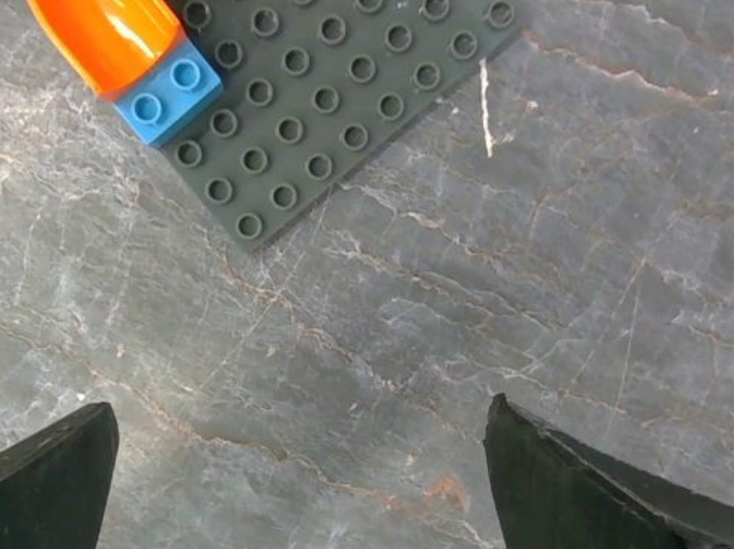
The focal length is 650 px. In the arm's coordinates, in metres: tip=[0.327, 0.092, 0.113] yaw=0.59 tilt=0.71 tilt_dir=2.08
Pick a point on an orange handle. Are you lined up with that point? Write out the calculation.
Orange handle: pixel (108, 21)
Where the gripper would land, going straight down: (282, 336)
Gap right in the picture ~ -0.051 m
Gap up in the picture ~ 0.100 m
Picture right, in the arm's axes = (cos(yaw), sin(yaw)) = (cos(0.59), sin(0.59)) = (0.831, 0.556)
Picture up, in the arm's axes = (-sin(yaw), cos(yaw)) = (-0.556, 0.831)
Move = gap right * picture right + gap up * picture up = -0.051 * (0.831, 0.556) + 0.100 * (-0.556, 0.831) = (-0.098, 0.055) m
Goal = tip + move = (0.327, 0.092) + (-0.098, 0.055) = (0.229, 0.147) m
Length of the move = sqrt((-0.098)**2 + 0.055**2) = 0.112 m
Lined up (within 0.02 m)? 0.112 >= 0.02, so no
